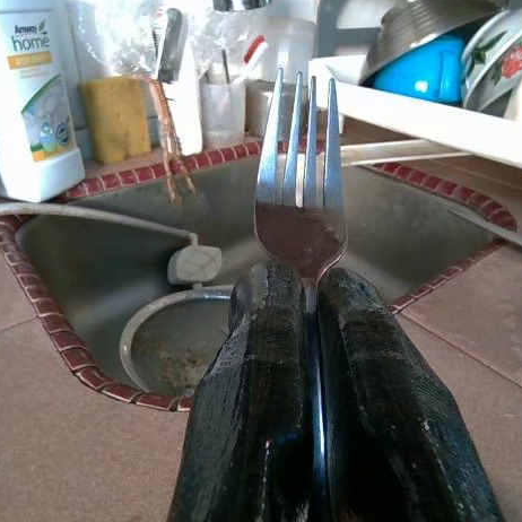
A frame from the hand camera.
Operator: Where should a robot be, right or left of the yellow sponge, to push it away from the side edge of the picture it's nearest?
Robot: left
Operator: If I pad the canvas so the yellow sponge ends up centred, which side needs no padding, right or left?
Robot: right
